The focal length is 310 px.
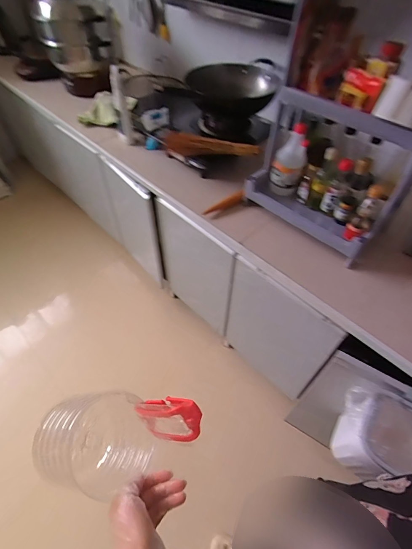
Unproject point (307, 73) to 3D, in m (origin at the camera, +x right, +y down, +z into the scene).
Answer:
(0.255, -0.505, 0.765)

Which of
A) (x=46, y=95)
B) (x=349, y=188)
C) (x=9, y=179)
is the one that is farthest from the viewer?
(x=9, y=179)

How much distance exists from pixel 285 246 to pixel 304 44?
507 mm

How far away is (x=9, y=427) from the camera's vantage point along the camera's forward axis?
61.17 inches

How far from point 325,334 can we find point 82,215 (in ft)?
7.219

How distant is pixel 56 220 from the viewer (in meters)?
2.452

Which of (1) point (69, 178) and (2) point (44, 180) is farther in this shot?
(2) point (44, 180)

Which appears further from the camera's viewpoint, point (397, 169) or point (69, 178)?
point (69, 178)

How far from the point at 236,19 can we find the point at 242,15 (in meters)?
0.042

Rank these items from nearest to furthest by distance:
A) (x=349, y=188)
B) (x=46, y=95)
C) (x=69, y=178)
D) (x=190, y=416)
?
(x=190, y=416) < (x=349, y=188) < (x=46, y=95) < (x=69, y=178)

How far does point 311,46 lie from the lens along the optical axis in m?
0.764

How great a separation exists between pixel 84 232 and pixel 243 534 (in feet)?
7.385

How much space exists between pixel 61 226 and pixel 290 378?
2162 mm

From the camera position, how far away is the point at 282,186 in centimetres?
96.8

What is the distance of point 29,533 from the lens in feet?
4.487

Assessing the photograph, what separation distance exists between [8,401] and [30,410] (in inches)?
4.74

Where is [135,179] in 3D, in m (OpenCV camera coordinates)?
(-0.261, -0.353, 1.131)

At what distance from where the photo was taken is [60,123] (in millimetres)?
1395

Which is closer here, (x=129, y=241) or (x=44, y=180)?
(x=129, y=241)

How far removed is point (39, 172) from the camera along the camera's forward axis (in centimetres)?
222.4

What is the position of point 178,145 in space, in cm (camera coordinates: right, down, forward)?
(-8.9, -42.6, 100.6)

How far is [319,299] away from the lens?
0.795 m

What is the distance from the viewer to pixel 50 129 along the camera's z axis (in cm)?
155.6
